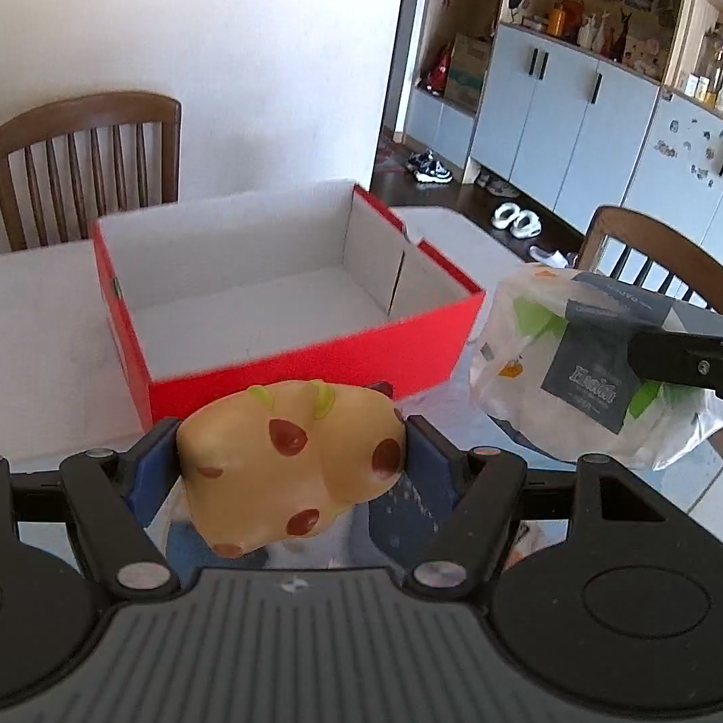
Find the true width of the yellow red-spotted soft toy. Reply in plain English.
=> Measured across, the yellow red-spotted soft toy comes to 0.04 metres.
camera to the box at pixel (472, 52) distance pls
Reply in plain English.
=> The box at pixel (472, 52) has a depth from the camera of 2.41 metres.
